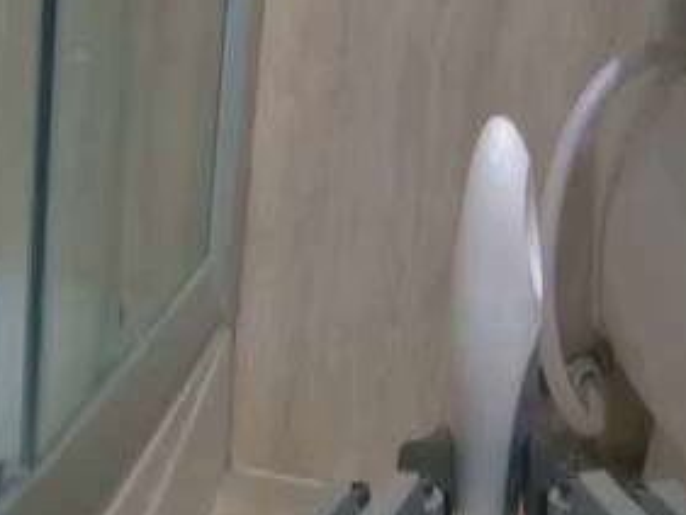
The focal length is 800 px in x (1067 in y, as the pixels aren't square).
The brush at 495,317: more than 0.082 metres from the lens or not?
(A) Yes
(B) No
(A) Yes

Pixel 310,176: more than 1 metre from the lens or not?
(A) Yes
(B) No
(B) No

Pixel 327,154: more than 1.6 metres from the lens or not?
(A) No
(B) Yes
(A) No

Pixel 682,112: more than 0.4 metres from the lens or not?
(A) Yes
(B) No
(A) Yes

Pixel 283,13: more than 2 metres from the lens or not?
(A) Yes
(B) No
(B) No

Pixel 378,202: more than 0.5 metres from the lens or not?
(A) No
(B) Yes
(B) Yes

